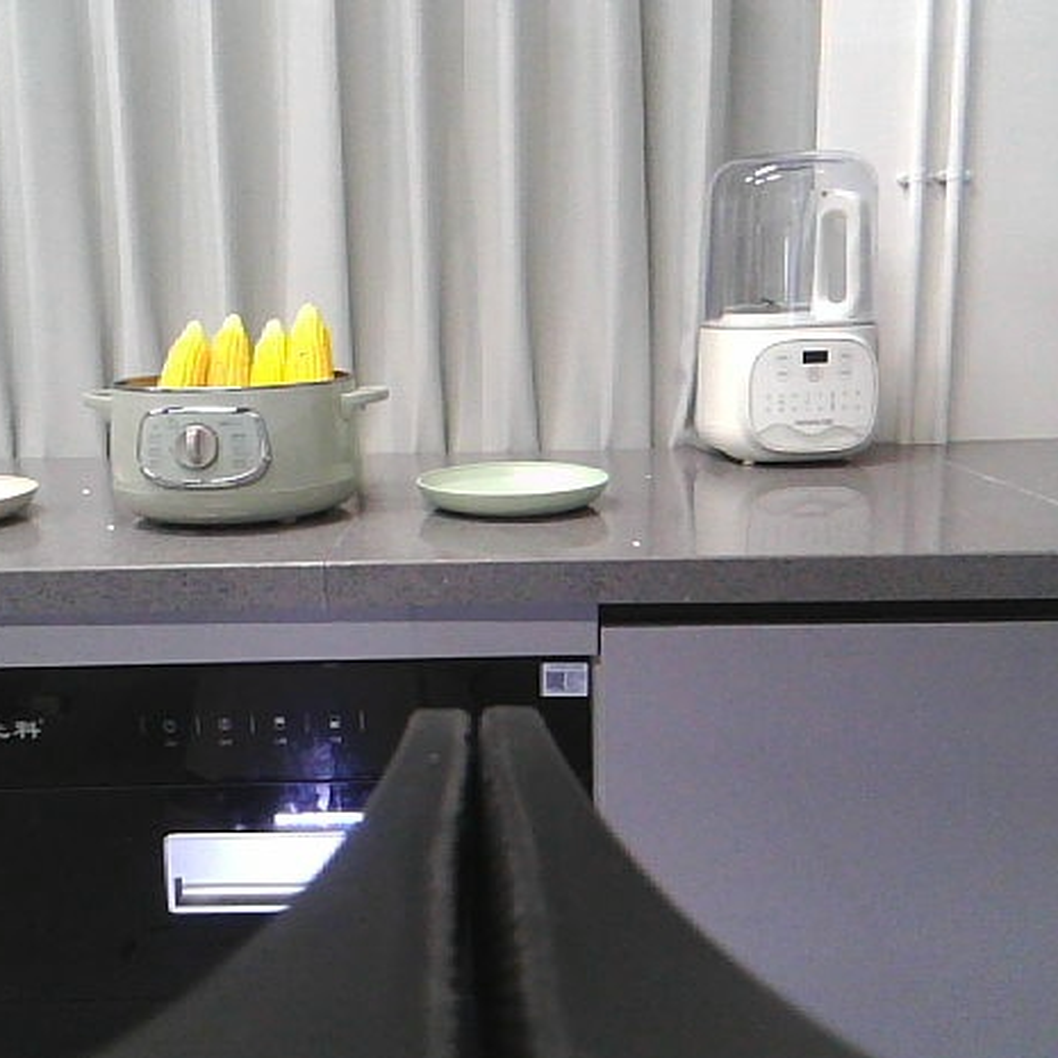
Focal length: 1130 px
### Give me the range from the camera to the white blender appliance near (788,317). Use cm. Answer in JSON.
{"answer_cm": 133.5}

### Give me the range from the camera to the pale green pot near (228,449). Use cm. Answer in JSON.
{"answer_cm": 100.8}

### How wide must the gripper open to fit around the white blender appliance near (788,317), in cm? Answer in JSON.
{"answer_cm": 21.5}

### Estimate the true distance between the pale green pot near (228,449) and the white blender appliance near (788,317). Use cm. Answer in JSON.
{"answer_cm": 69.2}

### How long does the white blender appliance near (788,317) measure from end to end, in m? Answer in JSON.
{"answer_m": 0.355}

